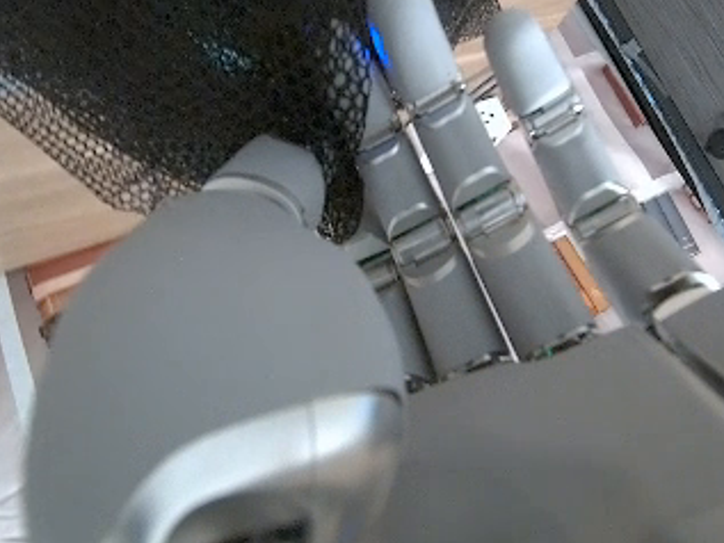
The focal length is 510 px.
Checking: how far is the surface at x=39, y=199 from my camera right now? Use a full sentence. The picture puts the surface at x=39, y=199 at a depth of 17.5 inches.
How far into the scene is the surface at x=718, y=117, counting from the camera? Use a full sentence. The surface at x=718, y=117 appears at a camera distance of 60.7 inches.
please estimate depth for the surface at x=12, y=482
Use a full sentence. From the lens, the surface at x=12, y=482 is about 19.0 inches away.
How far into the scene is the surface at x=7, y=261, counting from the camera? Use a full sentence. Measured from the camera, the surface at x=7, y=261 is 20.2 inches away.
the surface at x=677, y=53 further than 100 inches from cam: No.
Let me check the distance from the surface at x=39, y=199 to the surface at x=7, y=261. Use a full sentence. The estimated distance from the surface at x=7, y=261 to the surface at x=39, y=199 is 4.4 inches.
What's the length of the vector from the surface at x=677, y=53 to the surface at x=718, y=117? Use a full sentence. Between the surface at x=677, y=53 and the surface at x=718, y=117, the distance is 9.1 inches.
